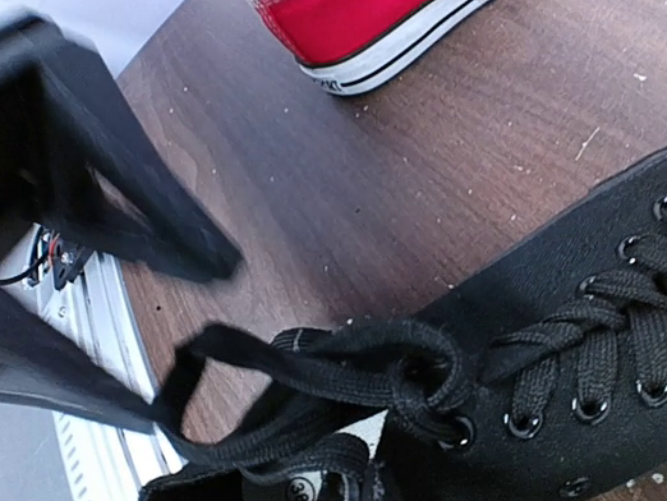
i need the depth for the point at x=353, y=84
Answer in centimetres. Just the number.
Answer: 21.5
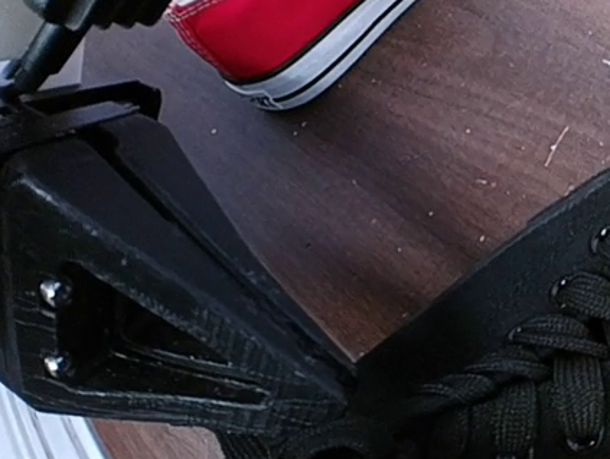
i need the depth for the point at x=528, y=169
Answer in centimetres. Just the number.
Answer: 16.3
